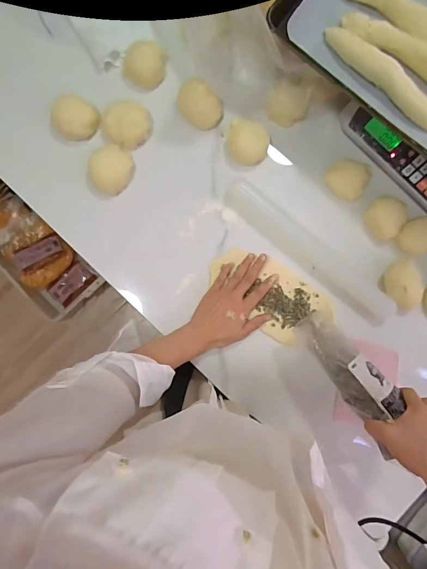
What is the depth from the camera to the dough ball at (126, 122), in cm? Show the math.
Opposite edges: (100, 125), (153, 125)
Actual span across the view ≈ 8.1 cm
Span in the image = 153 − 100 = 53 px
Focal length ≈ 360 px
Depth = focal length × actual span ÷ span in the image = 360 × 8.1 ÷ 53 = 55.0 cm
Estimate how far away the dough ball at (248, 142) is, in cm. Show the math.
Opposite edges: (248, 120), (248, 166)
Actual span across the view ≈ 7.3 cm
Span in the image = 166 − 120 = 46 px
Depth = focal length × actual span ÷ span in the image = 360 × 7.3 ÷ 46 = 57.1 cm
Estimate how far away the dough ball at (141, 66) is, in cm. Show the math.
Opposite edges: (145, 40), (145, 90)
Actual span across the view ≈ 7.8 cm
Span in the image = 90 − 40 = 50 px
Depth = focal length × actual span ÷ span in the image = 360 × 7.8 ÷ 50 = 56.2 cm
